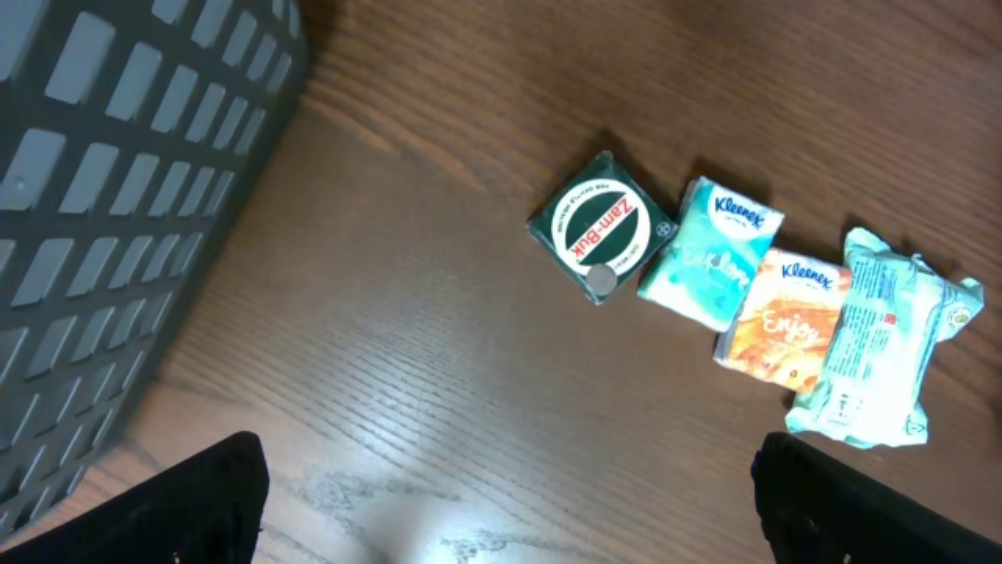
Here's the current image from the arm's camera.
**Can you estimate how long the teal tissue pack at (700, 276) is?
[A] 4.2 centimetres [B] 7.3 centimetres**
[B]

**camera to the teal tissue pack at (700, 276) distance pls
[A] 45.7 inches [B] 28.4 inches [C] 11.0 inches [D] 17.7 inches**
[C]

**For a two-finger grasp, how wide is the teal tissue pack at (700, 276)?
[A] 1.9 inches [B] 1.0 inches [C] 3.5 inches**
[A]

